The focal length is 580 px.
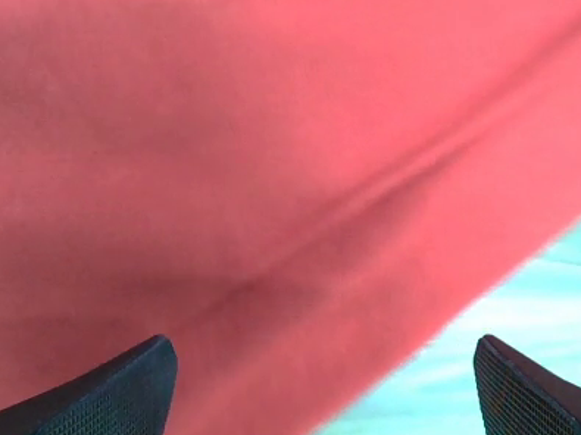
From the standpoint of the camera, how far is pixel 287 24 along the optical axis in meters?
0.17

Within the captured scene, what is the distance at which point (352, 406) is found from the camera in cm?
20.5

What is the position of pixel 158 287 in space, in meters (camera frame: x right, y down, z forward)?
(-0.038, 0.021, 0.170)

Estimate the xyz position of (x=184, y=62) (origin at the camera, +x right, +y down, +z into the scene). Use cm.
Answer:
(-2.7, -4.0, 15.8)

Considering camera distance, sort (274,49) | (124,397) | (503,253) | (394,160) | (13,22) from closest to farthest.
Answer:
(124,397), (13,22), (274,49), (394,160), (503,253)

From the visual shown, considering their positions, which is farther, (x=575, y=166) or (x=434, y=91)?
(x=575, y=166)

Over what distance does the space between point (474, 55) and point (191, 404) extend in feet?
0.47

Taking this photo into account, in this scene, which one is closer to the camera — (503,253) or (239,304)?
(239,304)

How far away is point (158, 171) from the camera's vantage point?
163 mm

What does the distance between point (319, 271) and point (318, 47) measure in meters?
0.07

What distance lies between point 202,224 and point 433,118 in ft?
0.27

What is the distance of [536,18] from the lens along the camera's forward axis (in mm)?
190

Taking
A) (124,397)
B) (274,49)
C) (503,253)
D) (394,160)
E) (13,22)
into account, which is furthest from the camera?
(503,253)

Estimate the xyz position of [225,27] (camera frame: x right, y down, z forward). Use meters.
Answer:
(-0.017, -0.050, 0.160)

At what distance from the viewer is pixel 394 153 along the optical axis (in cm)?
18.5

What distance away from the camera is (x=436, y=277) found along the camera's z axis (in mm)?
202

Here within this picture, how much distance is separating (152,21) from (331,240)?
80mm

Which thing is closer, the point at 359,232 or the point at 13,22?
the point at 13,22

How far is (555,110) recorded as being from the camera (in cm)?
20.2

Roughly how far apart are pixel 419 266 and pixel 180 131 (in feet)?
0.30

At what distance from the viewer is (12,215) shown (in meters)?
0.15

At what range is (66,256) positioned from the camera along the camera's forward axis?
0.525 feet

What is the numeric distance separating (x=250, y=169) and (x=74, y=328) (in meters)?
0.07
